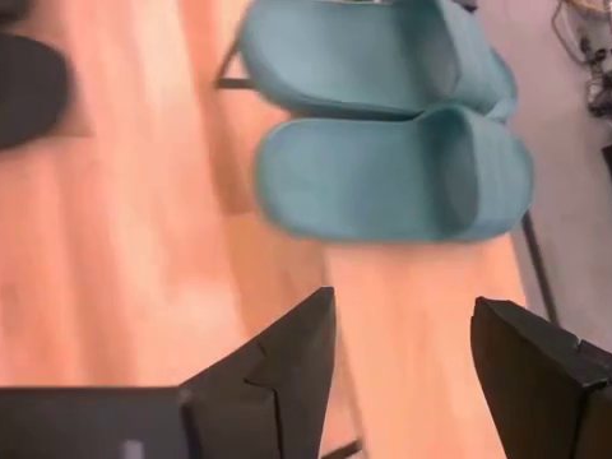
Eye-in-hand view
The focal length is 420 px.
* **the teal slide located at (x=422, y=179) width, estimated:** 3.6 inches
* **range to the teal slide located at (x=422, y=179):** 12.5 inches
